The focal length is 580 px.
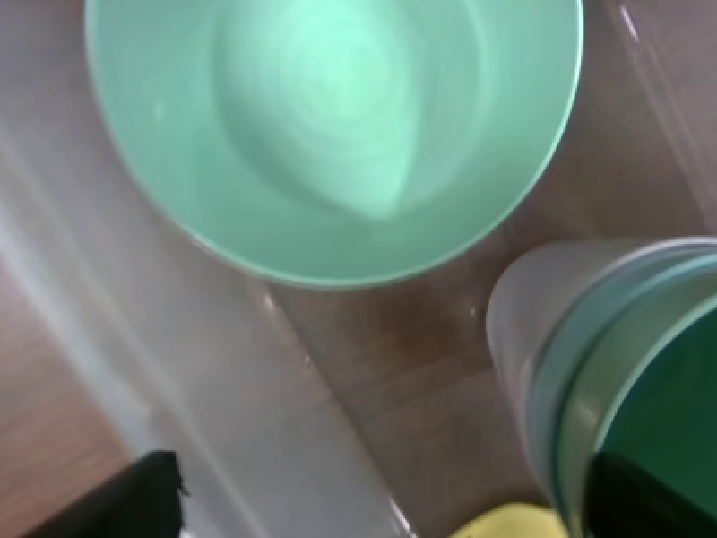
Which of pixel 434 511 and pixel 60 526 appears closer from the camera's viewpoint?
pixel 60 526

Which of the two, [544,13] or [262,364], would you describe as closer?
[544,13]

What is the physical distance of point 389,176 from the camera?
0.193 metres

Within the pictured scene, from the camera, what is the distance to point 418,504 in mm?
230

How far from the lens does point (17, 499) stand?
0.785 ft

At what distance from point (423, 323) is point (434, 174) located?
5.8 centimetres

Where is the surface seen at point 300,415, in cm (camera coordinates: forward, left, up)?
(22.6, 2.2, -5.6)

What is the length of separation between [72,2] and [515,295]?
0.593 feet

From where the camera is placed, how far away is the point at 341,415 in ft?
0.738

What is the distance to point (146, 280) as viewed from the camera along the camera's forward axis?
0.220 m

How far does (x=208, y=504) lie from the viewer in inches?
9.25

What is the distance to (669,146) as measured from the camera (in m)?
0.201

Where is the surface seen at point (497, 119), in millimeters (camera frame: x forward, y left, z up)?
(175, -42, 45)

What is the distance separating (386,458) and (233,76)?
5.90 inches

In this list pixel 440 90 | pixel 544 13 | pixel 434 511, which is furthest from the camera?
pixel 434 511

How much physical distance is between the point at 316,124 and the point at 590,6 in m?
0.102

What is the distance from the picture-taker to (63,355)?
8.95 inches

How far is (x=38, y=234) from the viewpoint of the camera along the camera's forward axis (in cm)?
21.9

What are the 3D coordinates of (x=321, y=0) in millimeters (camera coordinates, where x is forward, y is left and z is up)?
(184, 11, 84)

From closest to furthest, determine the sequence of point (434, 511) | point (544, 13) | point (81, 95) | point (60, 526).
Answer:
1. point (60, 526)
2. point (544, 13)
3. point (81, 95)
4. point (434, 511)

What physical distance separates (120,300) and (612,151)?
0.615 ft

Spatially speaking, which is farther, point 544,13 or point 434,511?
point 434,511

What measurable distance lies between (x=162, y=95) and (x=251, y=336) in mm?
93
